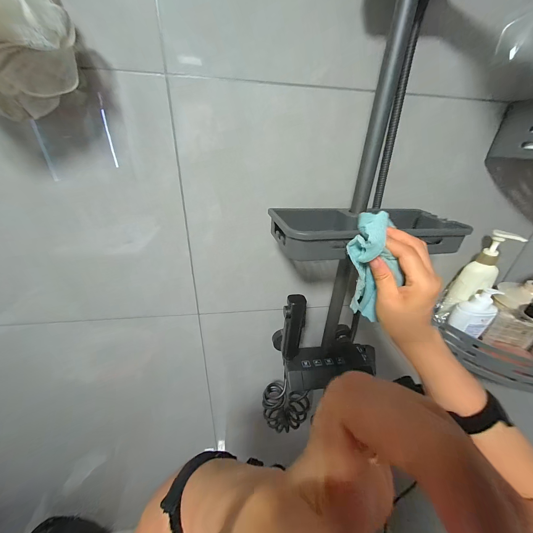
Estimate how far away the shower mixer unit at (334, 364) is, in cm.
48.7
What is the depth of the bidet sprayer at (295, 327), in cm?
44.6
